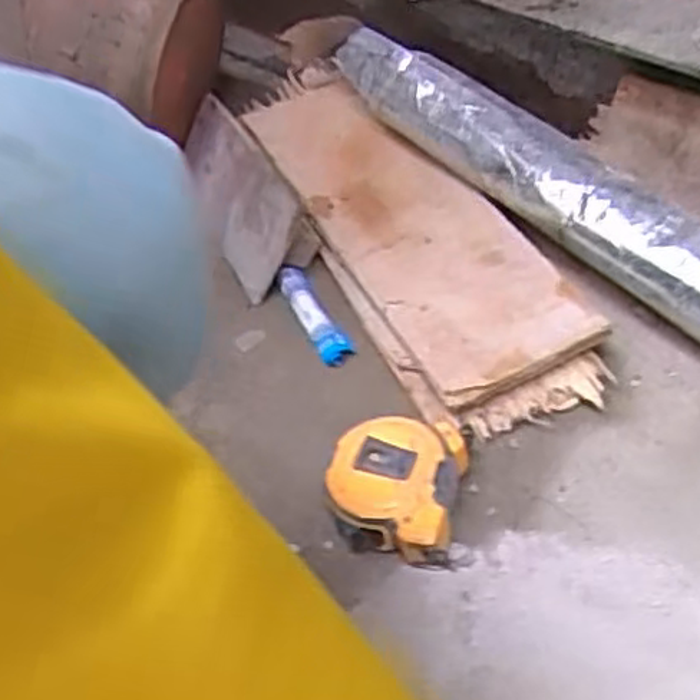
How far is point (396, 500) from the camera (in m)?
0.51
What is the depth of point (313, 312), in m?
0.65
